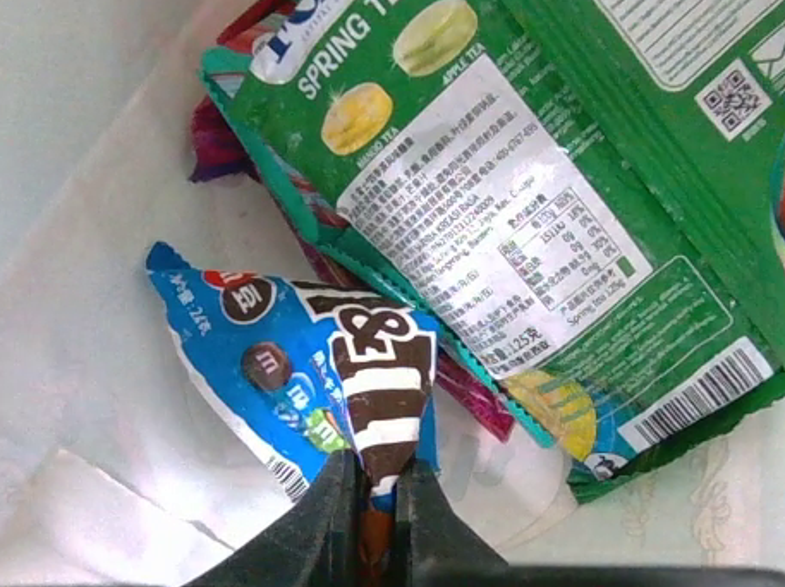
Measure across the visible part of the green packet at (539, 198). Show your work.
Actual size ≈ 5.5 cm
Edges: (412, 299), (610, 143)
Apparent size = √((610 - 412)² + (299 - 143)²) = 252 px
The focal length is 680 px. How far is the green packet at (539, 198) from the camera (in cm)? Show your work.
Depth = focal length · actual size / apparent size = 680 · 5.5 / 252 = 14.8 cm
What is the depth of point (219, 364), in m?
0.16
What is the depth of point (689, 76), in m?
0.14
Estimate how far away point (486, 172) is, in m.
0.14
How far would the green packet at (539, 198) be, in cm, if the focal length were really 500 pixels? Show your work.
Depth = focal length · actual size / apparent size = 500 · 5.5 / 252 = 10.9 cm
